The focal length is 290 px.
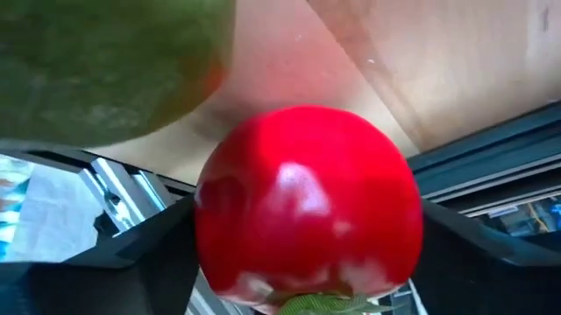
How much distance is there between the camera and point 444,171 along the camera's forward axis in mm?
139

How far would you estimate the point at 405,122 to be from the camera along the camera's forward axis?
0.121 meters

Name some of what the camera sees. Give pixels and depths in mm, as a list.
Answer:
- red tomato (308, 206): 69 mm

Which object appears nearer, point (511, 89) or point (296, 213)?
point (296, 213)

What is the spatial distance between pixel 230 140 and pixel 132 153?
0.195 feet

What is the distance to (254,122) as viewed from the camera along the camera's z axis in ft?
0.266

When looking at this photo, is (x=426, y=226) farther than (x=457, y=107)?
No

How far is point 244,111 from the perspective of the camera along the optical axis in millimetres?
105

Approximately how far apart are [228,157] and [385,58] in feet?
0.185

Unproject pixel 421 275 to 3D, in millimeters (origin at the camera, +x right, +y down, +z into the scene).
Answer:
(43, 36, 87)

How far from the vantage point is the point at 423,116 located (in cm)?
11.8

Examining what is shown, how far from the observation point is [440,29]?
80 millimetres

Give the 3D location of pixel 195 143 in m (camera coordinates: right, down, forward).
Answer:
(-0.035, -0.006, 0.119)

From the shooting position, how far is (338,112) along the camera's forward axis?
80mm

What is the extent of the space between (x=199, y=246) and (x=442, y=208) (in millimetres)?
74

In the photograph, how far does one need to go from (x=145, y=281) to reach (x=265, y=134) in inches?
1.71

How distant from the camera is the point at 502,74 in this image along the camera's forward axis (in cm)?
9.9

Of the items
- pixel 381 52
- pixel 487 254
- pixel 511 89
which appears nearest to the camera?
pixel 487 254
